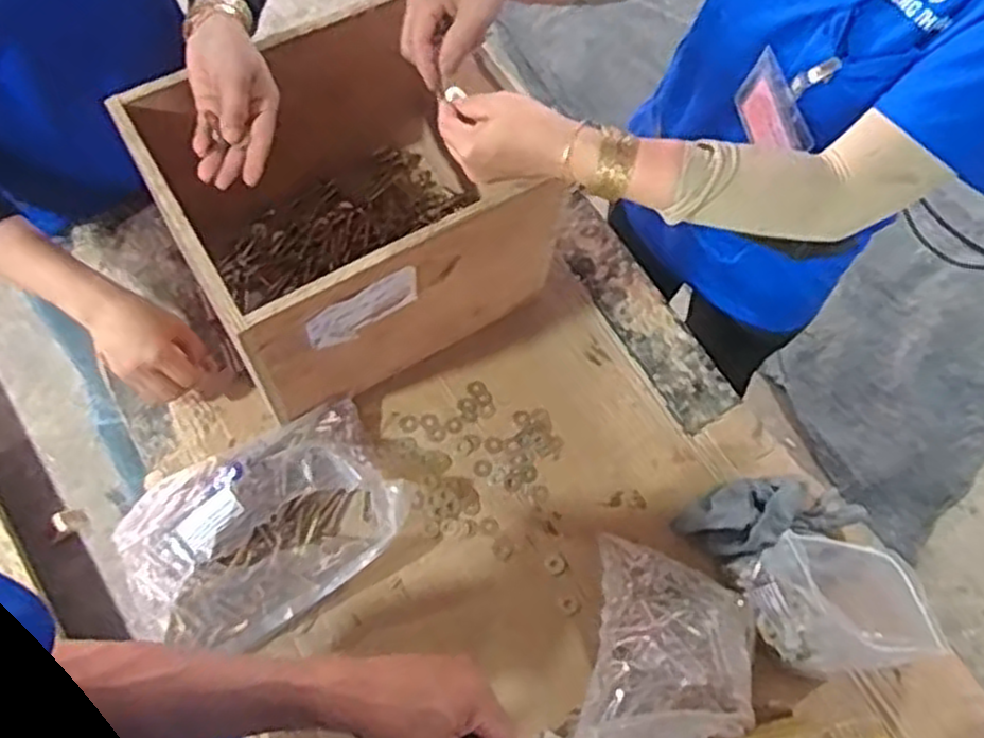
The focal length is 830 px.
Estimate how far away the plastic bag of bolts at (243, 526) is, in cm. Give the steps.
Edges: (148, 638), (398, 481)
Actual size ≈ 28.0 cm
Size in the image = √((398 - 148)² + (638 - 481)²) = 295 px
Distance = focal length × actual size / size in the image = 830 × 28.0 / 295 = 78.8 cm
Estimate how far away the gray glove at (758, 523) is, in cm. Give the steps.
Edges: (678, 533), (838, 493)
Actual size ≈ 16.5 cm
Size in the image = √((838 - 678)² + (533 - 493)²) = 165 px
Distance = focal length × actual size / size in the image = 830 × 16.5 / 165 = 83.0 cm
